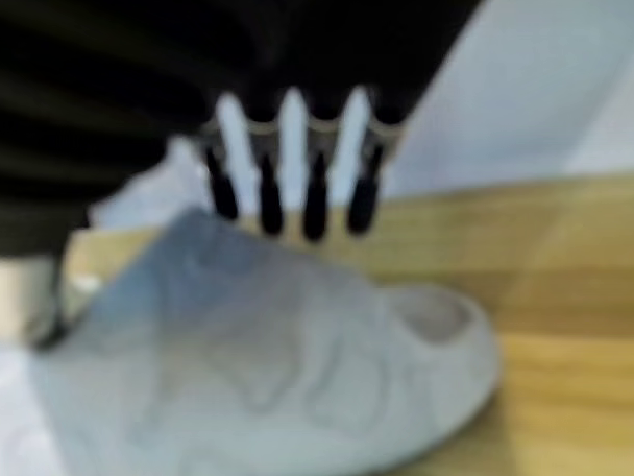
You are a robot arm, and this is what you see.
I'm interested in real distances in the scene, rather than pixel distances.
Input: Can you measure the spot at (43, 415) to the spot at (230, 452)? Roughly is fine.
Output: Roughly 8 cm
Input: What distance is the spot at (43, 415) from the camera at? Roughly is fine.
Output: Roughly 12 cm
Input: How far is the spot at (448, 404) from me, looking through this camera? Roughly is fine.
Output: Roughly 13 cm
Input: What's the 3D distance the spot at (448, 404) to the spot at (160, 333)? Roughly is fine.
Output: Roughly 12 cm
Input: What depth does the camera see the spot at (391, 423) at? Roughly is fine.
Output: Roughly 12 cm
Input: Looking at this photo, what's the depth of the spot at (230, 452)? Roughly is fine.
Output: Roughly 11 cm
